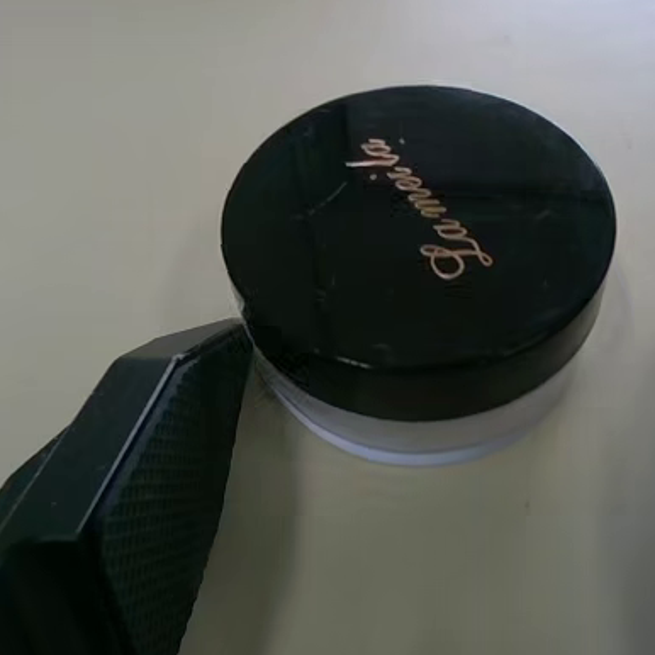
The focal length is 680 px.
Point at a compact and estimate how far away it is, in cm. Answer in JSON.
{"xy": [419, 233], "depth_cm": 8.4}
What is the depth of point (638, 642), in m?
0.08
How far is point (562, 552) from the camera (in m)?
0.09
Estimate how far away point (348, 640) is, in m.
0.08
